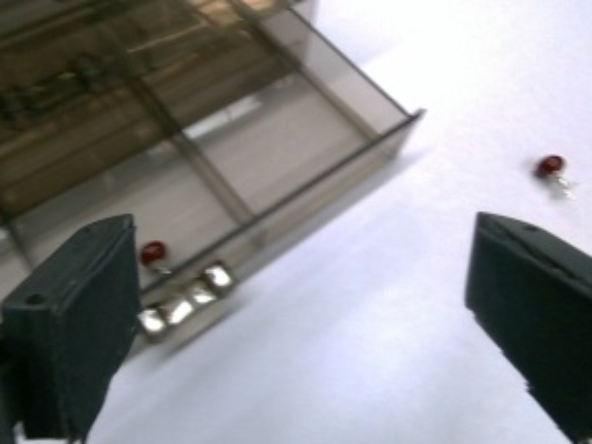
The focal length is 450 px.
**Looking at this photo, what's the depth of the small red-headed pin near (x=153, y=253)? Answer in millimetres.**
154 millimetres

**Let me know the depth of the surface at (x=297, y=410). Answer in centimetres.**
14.8 centimetres

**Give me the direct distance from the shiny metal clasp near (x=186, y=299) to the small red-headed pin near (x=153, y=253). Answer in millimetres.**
23 millimetres

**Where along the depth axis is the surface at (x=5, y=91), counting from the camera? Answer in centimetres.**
12.5 centimetres

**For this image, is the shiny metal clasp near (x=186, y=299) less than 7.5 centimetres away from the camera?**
No

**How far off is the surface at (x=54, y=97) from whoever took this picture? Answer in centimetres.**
13.1 centimetres

